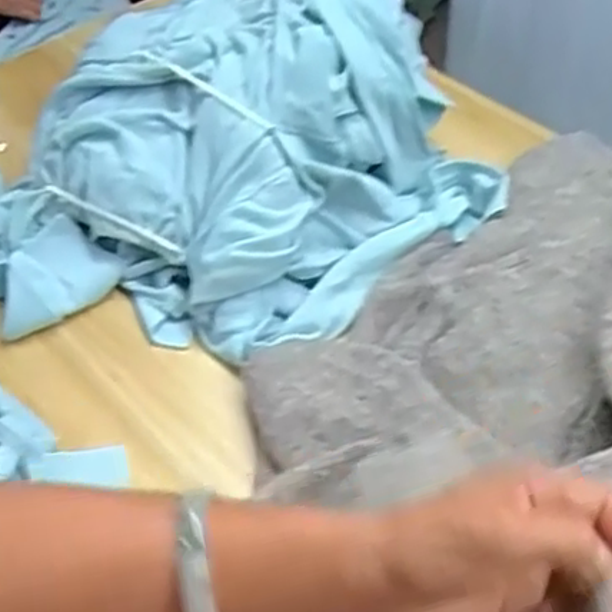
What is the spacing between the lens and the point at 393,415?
2.168 feet

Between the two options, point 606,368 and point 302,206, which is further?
point 302,206

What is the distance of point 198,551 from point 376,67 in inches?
22.98

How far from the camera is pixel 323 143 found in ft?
2.651

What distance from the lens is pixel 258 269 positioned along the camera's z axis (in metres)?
0.771

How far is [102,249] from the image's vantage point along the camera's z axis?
2.728 ft

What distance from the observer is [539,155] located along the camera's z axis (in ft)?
3.014

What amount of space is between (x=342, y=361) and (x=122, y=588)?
392 mm

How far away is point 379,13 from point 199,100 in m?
0.203

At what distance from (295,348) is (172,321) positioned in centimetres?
12.8

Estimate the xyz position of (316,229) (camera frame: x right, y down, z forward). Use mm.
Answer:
(9, -73, 817)

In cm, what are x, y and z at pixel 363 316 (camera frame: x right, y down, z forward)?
(5.2, 1.0, 80.5)

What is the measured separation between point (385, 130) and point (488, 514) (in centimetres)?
55.1

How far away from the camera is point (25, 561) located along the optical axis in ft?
1.123

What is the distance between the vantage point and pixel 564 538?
1.170 feet

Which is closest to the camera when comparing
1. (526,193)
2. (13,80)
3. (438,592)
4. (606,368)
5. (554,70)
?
(438,592)

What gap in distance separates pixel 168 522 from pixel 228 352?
414mm

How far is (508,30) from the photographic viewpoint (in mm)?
1551

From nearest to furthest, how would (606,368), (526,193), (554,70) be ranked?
1. (606,368)
2. (526,193)
3. (554,70)

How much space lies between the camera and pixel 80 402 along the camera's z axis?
2.571 feet

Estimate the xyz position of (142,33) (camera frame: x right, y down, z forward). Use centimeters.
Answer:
(-17.1, -28.3, 88.0)

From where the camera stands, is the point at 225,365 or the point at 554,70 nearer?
the point at 225,365

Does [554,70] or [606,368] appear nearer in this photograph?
[606,368]
